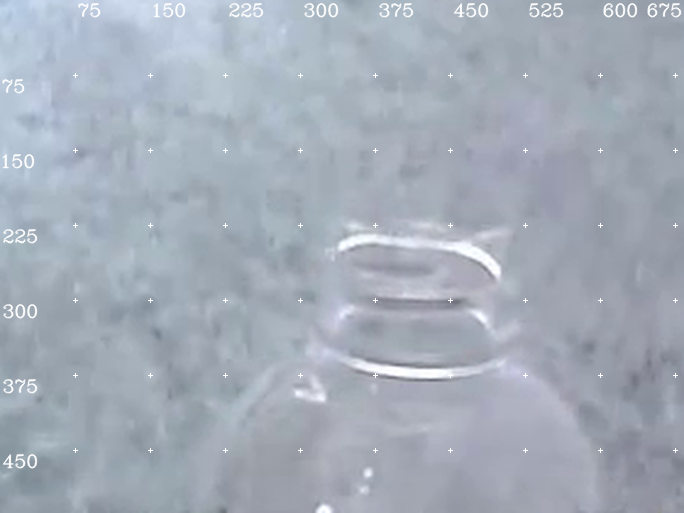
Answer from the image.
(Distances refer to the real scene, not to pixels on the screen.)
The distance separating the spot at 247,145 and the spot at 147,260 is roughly 68 mm.
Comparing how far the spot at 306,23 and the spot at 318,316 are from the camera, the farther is the spot at 306,23.
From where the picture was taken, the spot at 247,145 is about 397 mm away.
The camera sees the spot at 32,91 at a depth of 393 mm.
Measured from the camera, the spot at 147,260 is 350 mm away.
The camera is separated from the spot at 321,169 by 396 mm.
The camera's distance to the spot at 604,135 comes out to 446 mm.
